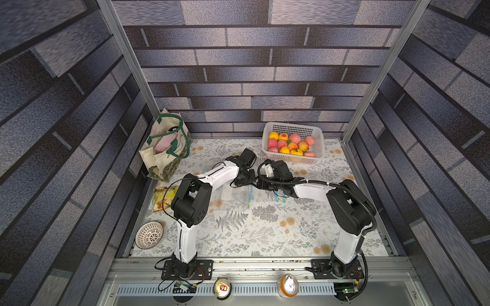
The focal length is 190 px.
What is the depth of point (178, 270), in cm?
69.1
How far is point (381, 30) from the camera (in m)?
0.795
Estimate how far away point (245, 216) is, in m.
0.900
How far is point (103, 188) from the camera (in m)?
0.713
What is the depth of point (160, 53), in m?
0.858
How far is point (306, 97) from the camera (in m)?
1.052
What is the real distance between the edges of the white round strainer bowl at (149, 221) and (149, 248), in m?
0.114
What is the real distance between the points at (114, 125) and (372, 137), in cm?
125.9
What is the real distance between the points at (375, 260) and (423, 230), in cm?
22.2
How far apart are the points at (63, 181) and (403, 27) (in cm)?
135.9
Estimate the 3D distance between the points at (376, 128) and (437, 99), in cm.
32.2
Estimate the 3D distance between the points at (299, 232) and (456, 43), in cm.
87.6
